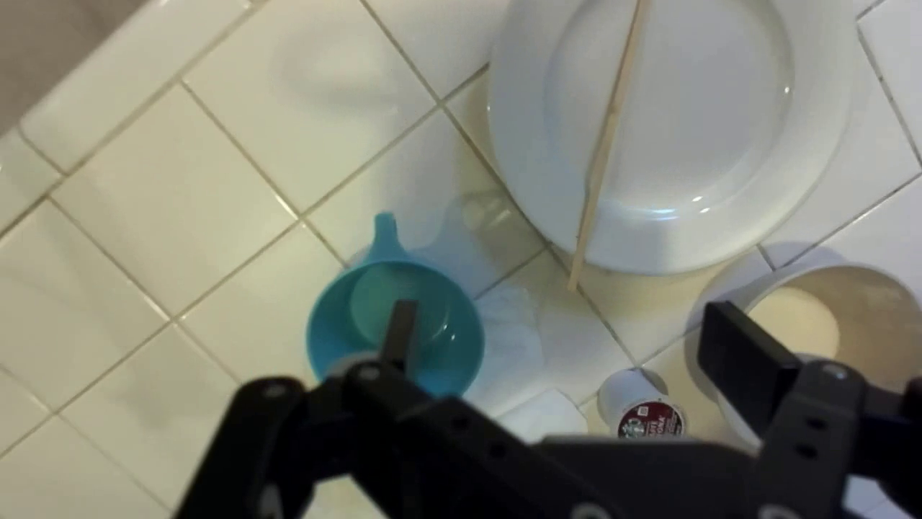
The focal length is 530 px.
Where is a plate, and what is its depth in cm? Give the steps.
Pixel: (720, 108)
Edges: (491, 138), (840, 138)
Apparent size = 840 − 491 = 349 px
Physical size ≈ 20.9 cm
Distance = focal length × physical size / apparent size = 530 × 20.9 / 349 = 31.7 cm
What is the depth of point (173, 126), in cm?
31.2
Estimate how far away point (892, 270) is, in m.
0.36
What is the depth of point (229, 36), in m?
0.30
